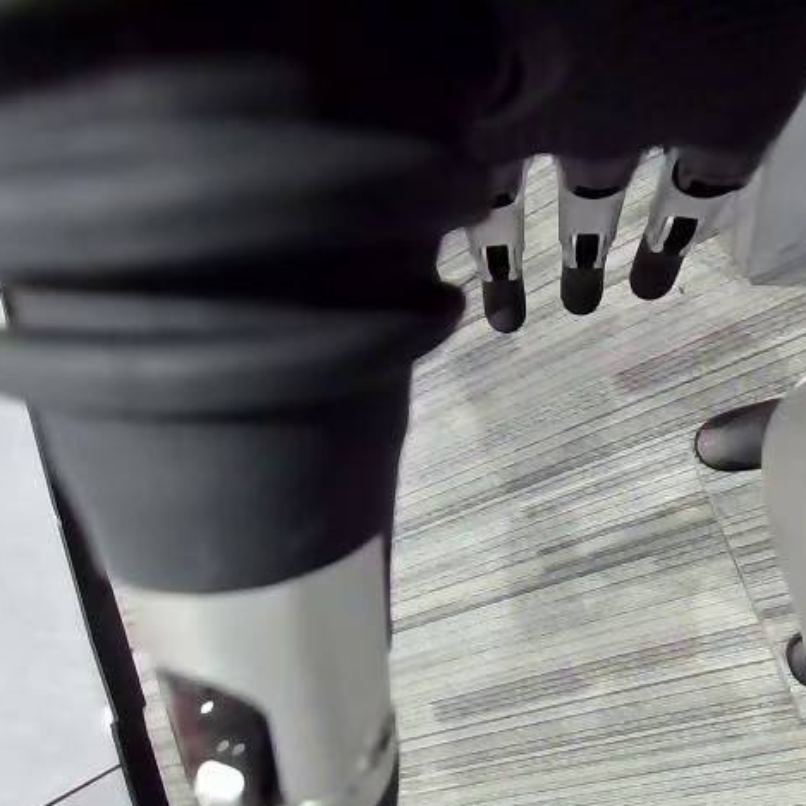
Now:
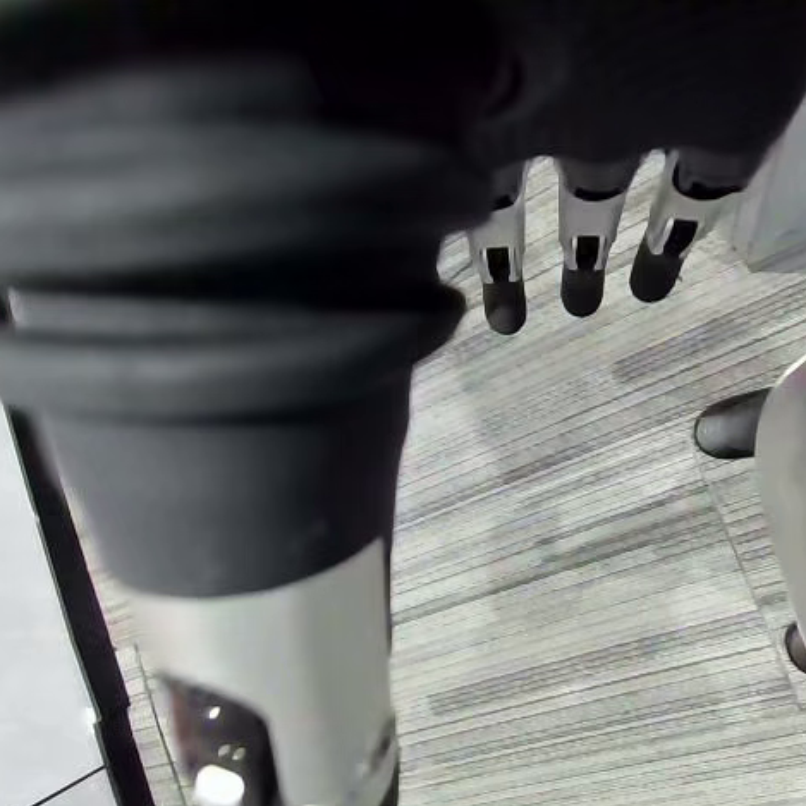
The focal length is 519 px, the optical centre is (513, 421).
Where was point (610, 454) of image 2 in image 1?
[612, 465]
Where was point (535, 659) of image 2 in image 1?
[537, 667]
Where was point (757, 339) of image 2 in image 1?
[758, 351]
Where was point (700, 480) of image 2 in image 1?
[700, 492]
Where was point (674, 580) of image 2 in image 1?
[675, 591]
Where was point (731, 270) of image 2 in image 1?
[732, 283]
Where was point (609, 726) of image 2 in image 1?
[610, 736]
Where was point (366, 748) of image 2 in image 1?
on the gripper
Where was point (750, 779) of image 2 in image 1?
[750, 793]
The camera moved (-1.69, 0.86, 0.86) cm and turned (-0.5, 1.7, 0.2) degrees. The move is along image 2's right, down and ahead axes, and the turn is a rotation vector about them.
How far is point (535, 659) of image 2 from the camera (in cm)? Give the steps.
Same point in image 1: (537, 667)
Lens distortion: small
Without the rotation = (537, 667) rotated by (0.5, -1.7, -0.2) degrees = (522, 661)
Parallax in x = 522 - 535 = -13 px
Pixels from centre = 522 - 513 = 9 px
Depth = (focal length · move right - pixels from centre · move ahead) / parallax = (519 · (-1.69) - 9 · 0.86) / (-13) = (-877.11 - 7.74) / (-13) = -884.85 / (-13) = 68.1 cm
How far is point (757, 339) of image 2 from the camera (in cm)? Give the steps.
Same point in image 1: (758, 351)
Lens distortion: small
Without the rotation = (758, 351) rotated by (0.5, -1.7, -0.2) degrees = (739, 347)
Parallax in x = 739 - 757 = -18 px
Pixels from centre = 739 - 513 = 226 px
Depth = (focal length · move right - pixels from centre · move ahead) / parallax = (519 · (-1.69) - 226 · 0.86) / (-18) = (-877.11 - 194.36) / (-18) = -1071.47 / (-18) = 59.5 cm
